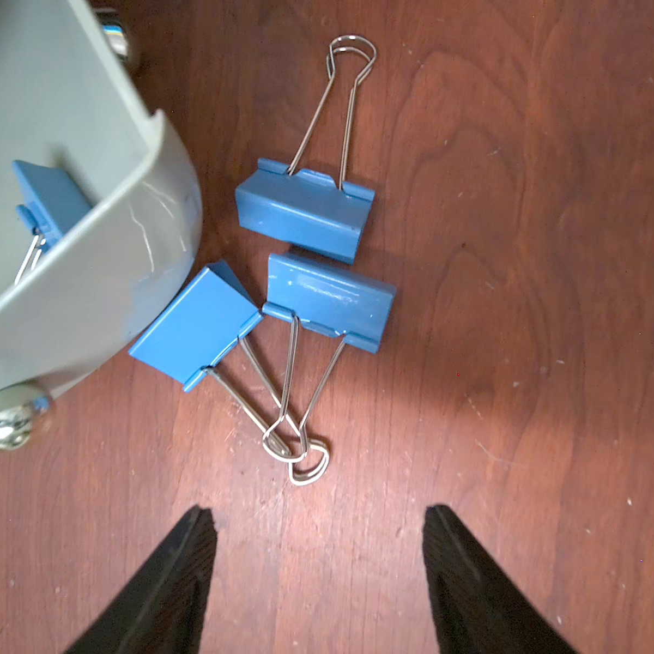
<question>What planar nudge makes the fingers point straight at the blue binder clip at (x=292, y=205)?</question>
<answer>Left: 1.3 centimetres and up: 6.2 centimetres</answer>
<question>How far forward of the tool tip is the blue binder clip at (x=292, y=205), along the tool axis?</question>
<answer>Approx. 8.3 centimetres</answer>
